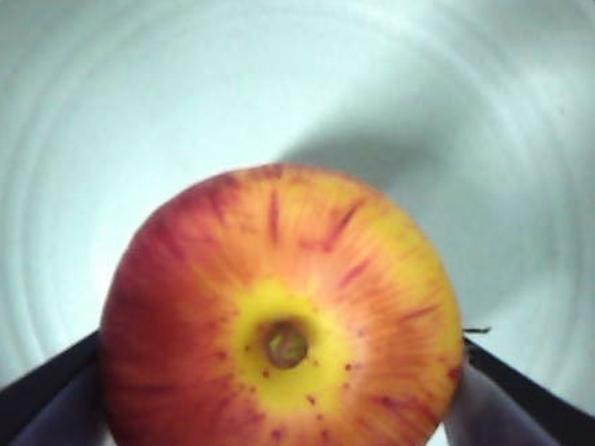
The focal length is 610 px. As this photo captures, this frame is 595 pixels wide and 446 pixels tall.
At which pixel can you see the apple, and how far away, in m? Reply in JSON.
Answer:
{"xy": [282, 340], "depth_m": 0.099}

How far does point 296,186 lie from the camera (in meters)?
0.103

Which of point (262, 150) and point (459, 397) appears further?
point (262, 150)

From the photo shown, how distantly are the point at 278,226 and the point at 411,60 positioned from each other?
8.9 cm

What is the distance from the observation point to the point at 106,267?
0.181m

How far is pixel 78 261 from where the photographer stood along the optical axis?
180 millimetres

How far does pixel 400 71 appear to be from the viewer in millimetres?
169

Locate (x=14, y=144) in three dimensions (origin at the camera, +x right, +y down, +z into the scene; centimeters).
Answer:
(-7.9, -2.2, 16.9)

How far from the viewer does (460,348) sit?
0.109 m

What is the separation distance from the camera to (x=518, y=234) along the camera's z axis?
17.2 centimetres

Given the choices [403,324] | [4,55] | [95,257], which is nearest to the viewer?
[403,324]

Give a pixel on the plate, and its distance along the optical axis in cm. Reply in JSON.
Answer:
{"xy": [283, 50], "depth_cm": 17.2}

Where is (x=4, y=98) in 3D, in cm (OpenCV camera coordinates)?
(-7.8, -3.3, 16.3)

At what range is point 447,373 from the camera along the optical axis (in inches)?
4.13

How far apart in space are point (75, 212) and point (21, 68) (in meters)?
0.042

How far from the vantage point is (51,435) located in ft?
0.300

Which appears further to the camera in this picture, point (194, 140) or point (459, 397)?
point (194, 140)

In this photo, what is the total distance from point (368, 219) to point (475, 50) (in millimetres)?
87
